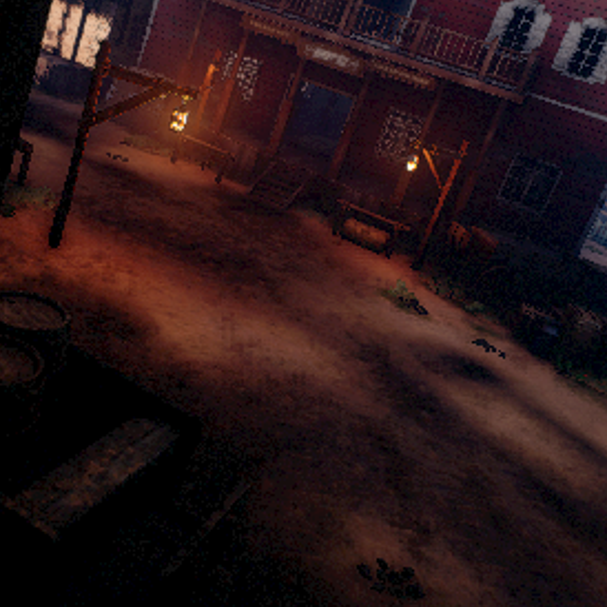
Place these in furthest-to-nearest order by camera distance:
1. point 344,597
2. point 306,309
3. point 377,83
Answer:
point 377,83, point 306,309, point 344,597

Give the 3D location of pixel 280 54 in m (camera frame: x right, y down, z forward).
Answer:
(-0.79, -8.32, 22.89)

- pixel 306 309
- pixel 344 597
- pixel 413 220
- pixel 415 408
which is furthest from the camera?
pixel 413 220

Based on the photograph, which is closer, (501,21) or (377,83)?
(501,21)

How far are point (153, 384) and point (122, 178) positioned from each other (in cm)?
929

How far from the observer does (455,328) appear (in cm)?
1469

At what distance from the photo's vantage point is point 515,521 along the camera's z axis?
878cm

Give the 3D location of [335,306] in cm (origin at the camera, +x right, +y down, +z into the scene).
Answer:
(57, 3, 1342)

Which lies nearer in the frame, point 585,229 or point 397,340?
point 397,340

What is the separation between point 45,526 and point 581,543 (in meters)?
7.09

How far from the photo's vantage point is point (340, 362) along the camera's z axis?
1114 centimetres

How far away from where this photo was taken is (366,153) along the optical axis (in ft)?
74.6

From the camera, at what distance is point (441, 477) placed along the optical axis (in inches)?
357

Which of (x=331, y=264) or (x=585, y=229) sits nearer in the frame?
(x=331, y=264)

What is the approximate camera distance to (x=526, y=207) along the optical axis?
70.7 ft

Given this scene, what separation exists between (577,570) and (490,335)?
7211mm

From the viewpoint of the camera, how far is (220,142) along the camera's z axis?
21138mm

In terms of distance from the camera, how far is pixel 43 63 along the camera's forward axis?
2395cm

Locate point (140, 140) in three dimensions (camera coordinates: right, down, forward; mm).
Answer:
(-4875, -4869, 20439)

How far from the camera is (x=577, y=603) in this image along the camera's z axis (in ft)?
25.4

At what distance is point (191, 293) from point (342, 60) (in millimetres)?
10386

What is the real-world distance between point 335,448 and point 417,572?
190cm

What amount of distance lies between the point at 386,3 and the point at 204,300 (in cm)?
2158
